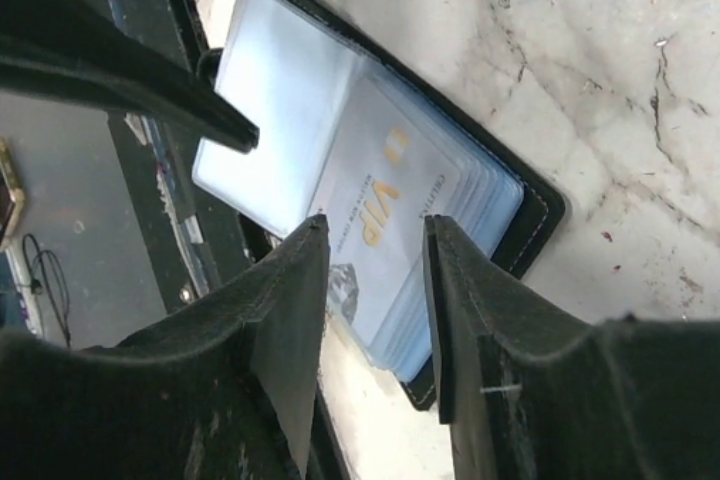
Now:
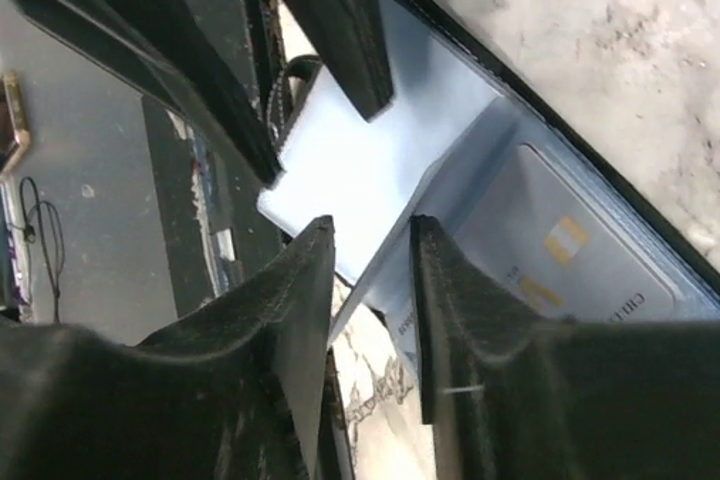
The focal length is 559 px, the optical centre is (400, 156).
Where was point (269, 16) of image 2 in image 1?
[193, 18]
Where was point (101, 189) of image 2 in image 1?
[89, 219]
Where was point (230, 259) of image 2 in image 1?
[199, 242]
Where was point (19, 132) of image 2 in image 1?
[13, 192]
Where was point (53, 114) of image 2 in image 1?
[40, 165]
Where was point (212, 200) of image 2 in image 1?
[176, 194]
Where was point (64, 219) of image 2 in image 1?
[63, 261]
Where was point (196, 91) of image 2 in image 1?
moved
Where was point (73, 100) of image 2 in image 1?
[54, 146]
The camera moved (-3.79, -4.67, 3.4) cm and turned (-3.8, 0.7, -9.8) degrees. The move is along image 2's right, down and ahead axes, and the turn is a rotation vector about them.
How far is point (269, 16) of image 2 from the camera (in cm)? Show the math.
Match in image 1: (193, 18)
Lens distortion: small
With the camera's turn undone = (193, 18) rotated by (3.8, -0.7, 9.8) degrees = (211, -58)
Parallax in y = -58 - 16 = -74 px
Pixels from centre = -58 - 156 = -214 px
Depth = (focal length × move down - pixels from centre × move ahead) / parallax = (559 × (-4.67) - (-214) × 3.4) / (-74) = (-2610.53 - (-727.6)) / (-74) = -1882.93 / (-74) = 25.4 cm
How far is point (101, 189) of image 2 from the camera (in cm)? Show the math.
Match in image 1: (89, 219)
Lens distortion: small
With the camera's turn undone = (89, 219) rotated by (3.8, -0.7, 9.8) degrees = (78, 128)
Parallax in y = 128 - 189 = -61 px
Pixels from centre = 128 - 156 = -28 px
Depth = (focal length × move down - pixels from centre × move ahead) / parallax = (559 × (-4.67) - (-28) × 3.4) / (-61) = (-2610.53 - (-95.2)) / (-61) = -2515.33 / (-61) = 41.2 cm
